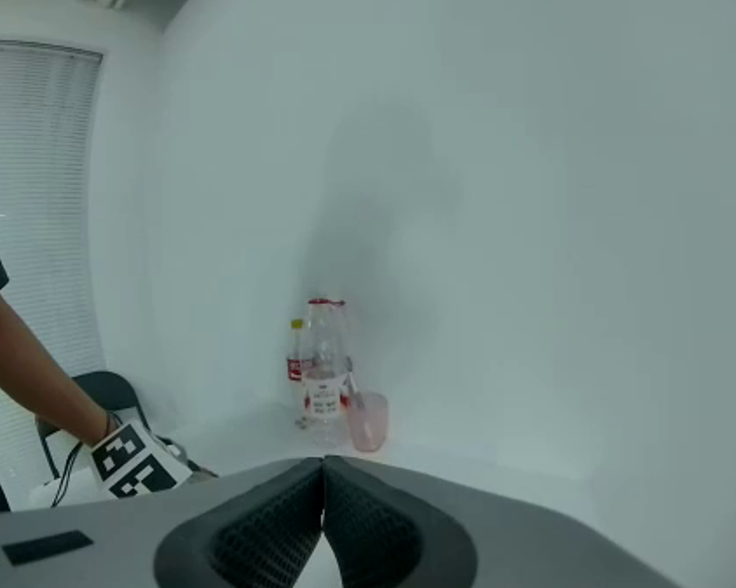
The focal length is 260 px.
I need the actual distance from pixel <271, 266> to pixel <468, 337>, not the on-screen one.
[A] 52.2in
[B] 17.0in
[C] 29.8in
[B] 17.0in
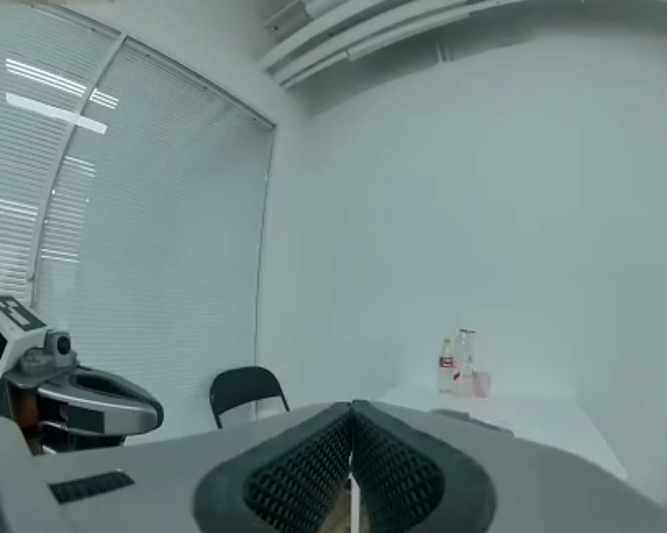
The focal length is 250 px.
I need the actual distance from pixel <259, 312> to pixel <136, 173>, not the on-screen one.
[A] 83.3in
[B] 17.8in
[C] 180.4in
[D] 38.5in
[D] 38.5in
